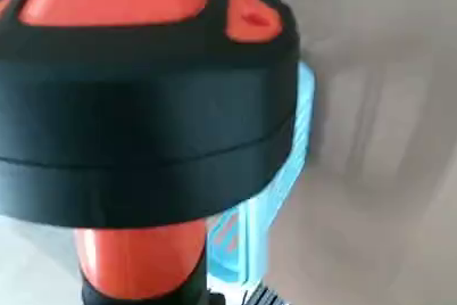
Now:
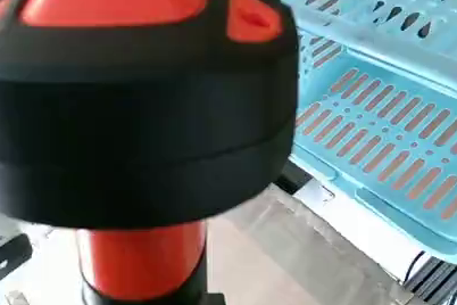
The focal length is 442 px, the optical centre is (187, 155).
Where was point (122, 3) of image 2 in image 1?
moved
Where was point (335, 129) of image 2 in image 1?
hidden
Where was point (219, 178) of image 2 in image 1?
moved
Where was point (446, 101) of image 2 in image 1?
hidden
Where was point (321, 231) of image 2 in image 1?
hidden
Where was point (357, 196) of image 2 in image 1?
hidden
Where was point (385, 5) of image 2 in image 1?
hidden
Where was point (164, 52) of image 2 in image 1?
on the gripper
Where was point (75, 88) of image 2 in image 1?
on the gripper
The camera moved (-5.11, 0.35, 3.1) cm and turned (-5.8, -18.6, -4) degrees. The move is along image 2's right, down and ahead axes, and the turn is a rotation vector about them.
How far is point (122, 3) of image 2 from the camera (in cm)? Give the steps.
Match in image 1: it moved, so can't triangulate
Depth by eye ≈ 7.7 cm
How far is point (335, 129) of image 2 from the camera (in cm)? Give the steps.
Match in image 1: hidden, so can't triangulate
Depth by eye ≈ 51.4 cm
